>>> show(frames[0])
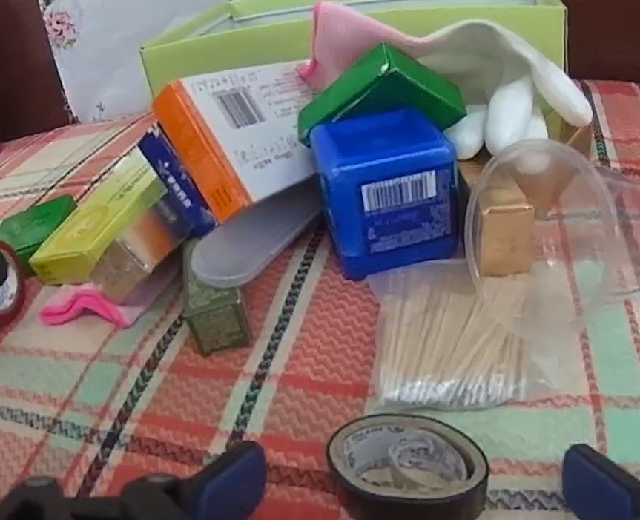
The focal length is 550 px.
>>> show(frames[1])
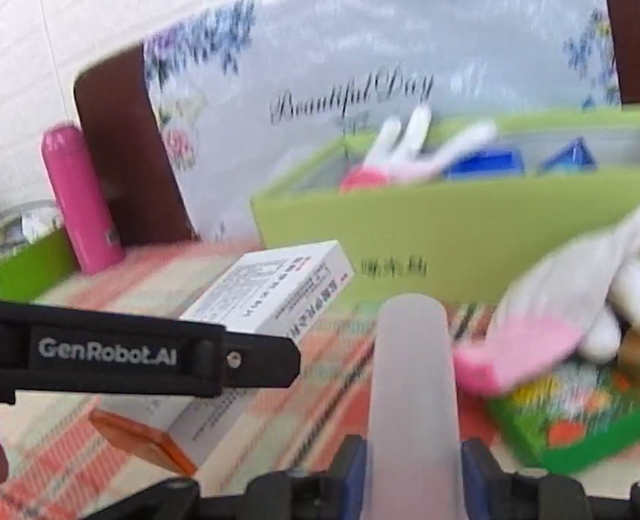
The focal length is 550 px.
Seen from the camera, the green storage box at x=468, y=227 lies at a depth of 13 inches.
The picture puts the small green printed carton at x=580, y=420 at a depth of 8 inches.
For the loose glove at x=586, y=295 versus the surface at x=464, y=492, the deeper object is the loose glove at x=586, y=295.
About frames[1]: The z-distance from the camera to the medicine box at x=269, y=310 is 8 inches.
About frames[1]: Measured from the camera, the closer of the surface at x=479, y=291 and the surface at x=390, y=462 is the surface at x=390, y=462.
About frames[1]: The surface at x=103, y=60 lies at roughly 25 inches from the camera.
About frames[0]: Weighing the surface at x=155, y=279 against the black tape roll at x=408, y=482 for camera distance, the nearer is the black tape roll at x=408, y=482.
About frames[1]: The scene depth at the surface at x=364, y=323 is 14 inches.
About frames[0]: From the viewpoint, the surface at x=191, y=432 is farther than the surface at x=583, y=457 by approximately 3 inches.
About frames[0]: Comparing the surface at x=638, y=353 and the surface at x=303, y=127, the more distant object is the surface at x=303, y=127.
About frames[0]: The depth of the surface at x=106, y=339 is 9 inches.
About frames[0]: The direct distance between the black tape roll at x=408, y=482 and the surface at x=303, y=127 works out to 7 inches.
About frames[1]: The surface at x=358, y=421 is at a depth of 11 inches.
